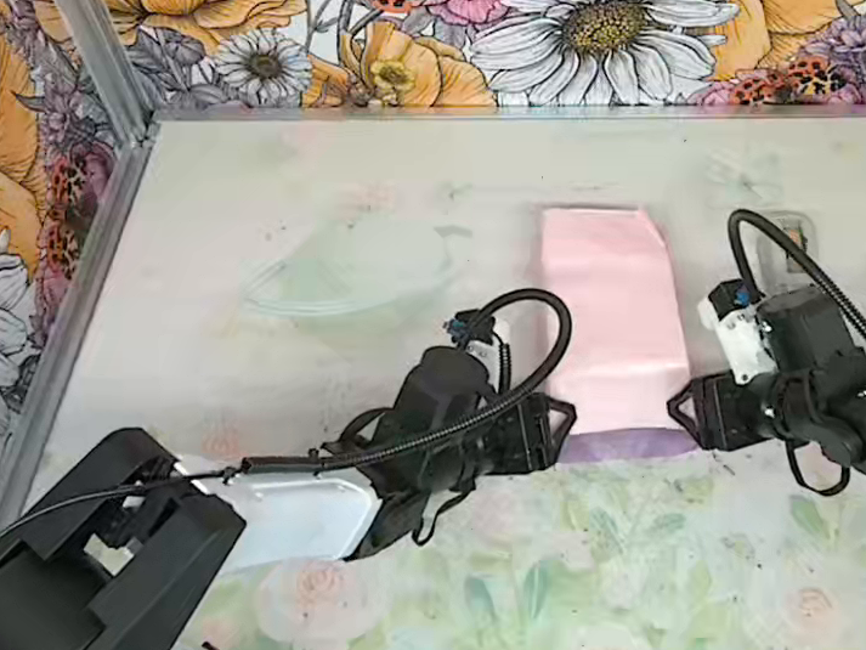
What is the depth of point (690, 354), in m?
0.924
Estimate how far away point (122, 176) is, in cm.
124.9
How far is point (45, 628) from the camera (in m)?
0.446
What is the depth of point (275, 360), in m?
1.008
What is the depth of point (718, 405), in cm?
82.0
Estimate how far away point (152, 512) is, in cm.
50.6
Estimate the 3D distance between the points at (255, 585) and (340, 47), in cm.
66.2
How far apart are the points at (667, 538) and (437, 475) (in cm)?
26.5
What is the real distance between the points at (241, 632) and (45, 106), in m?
0.635
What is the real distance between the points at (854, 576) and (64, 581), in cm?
67.9
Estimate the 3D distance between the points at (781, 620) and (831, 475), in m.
0.155
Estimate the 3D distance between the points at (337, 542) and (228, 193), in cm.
63.9
